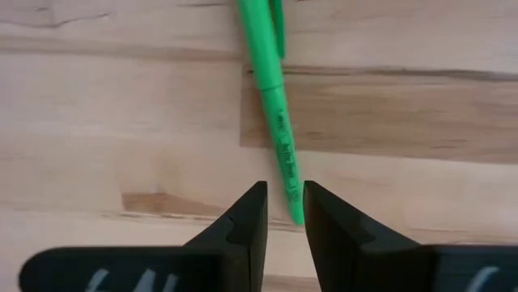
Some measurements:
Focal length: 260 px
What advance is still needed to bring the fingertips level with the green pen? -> 0.015 m
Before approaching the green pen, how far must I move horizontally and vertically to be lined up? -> 0.010 m left, 0.056 m up
